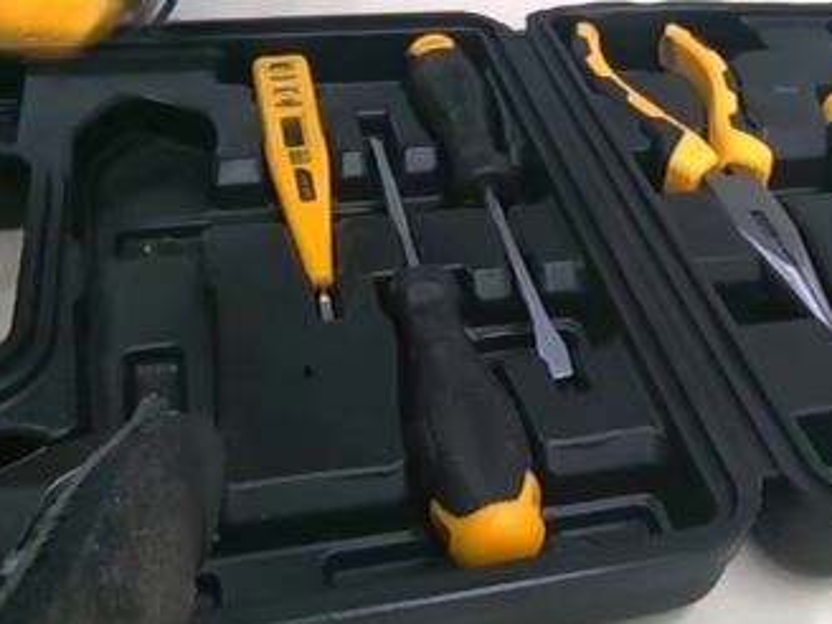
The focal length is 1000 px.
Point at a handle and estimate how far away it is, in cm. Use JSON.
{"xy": [462, 427], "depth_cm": 20.5}
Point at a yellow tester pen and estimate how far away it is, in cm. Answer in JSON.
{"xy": [287, 102], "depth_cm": 29.9}
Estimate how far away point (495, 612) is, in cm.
19.1
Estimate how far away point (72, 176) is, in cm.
26.0
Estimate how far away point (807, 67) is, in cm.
35.0
